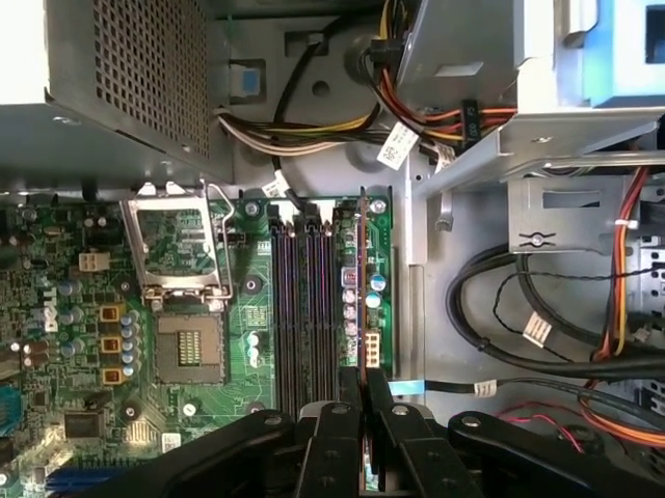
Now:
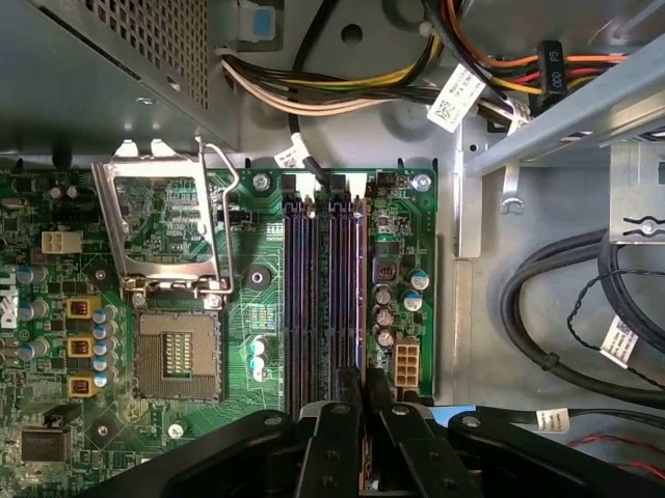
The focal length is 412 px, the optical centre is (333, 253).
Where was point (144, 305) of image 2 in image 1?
[161, 309]
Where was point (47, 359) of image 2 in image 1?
[83, 355]
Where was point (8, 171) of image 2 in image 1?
[48, 205]
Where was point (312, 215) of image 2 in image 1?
[292, 235]
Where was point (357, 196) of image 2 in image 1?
[327, 220]
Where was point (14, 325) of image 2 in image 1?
[55, 329]
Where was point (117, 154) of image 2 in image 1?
[140, 193]
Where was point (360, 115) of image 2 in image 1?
[329, 153]
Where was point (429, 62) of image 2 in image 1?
[381, 112]
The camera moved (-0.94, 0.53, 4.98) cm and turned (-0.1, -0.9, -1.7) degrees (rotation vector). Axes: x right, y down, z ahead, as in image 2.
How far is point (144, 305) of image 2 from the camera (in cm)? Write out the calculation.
Match in image 1: (161, 309)
Lens distortion: small
Without the rotation = (161, 309) rotated by (0.1, 0.9, 1.7) degrees = (167, 303)
Parallax in x = 167 - 144 = 23 px
Pixels from centre = 167 - 333 = -166 px
Depth = (focal length · move right - pixels from centre · move ahead) / parallax = (412 · (-0.94) - (-166) · 4.98) / 23 = (-387.28 - (-826.68)) / 23 = 439.4 / 23 = 19.1 cm
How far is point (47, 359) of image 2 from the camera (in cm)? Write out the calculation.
Match in image 1: (83, 355)
Lens distortion: small
Without the rotation = (83, 355) rotated by (0.1, 0.9, 1.7) degrees = (89, 346)
Parallax in x = 89 - 47 = 42 px
Pixels from centre = 89 - 333 = -244 px
Depth = (focal length · move right - pixels from centre · move ahead) / parallax = (412 · (-0.94) - (-244) · 4.98) / 42 = (-387.28 - (-1215.12)) / 42 = 827.84 / 42 = 19.7 cm
